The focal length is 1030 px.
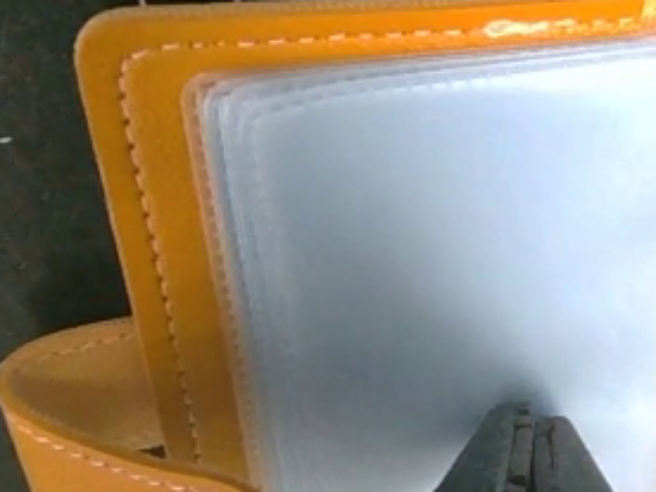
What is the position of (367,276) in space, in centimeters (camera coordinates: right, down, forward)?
(0.5, 0.4, 12.8)

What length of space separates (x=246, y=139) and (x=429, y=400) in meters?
0.045

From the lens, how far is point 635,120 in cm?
11.9

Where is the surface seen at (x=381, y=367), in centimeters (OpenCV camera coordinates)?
(0.7, 1.6, 13.5)

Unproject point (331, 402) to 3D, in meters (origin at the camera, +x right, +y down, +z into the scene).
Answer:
(0.001, 0.021, 0.137)

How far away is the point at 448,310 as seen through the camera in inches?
5.17

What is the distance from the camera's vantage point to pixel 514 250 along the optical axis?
5.02 inches

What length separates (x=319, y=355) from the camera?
0.435 ft

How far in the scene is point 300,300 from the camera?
0.420 feet

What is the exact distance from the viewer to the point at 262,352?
5.16 inches

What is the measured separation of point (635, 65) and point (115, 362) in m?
0.071

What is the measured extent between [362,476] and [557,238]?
4.5 cm

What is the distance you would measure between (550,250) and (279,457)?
0.046 m

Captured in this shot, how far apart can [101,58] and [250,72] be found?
15 millimetres

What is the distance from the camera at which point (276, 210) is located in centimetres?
12.1

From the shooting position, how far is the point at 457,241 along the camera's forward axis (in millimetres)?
126

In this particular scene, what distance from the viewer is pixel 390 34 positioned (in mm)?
113

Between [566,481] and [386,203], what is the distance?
1.52 inches
